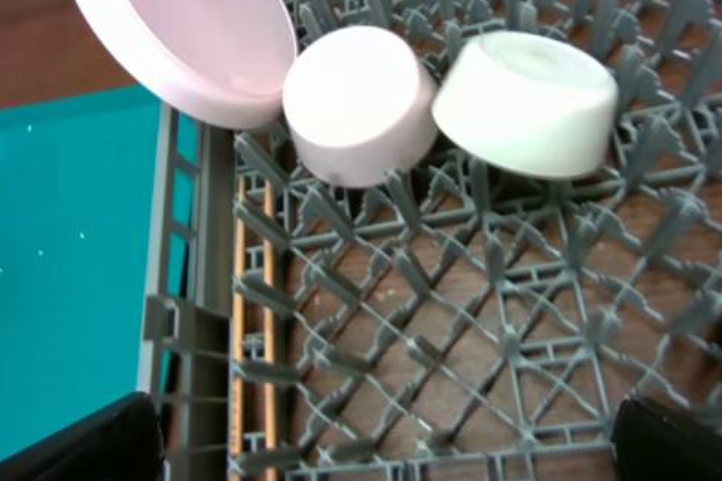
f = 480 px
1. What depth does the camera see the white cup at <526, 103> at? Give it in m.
0.278 m
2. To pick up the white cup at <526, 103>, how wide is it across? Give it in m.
0.104 m
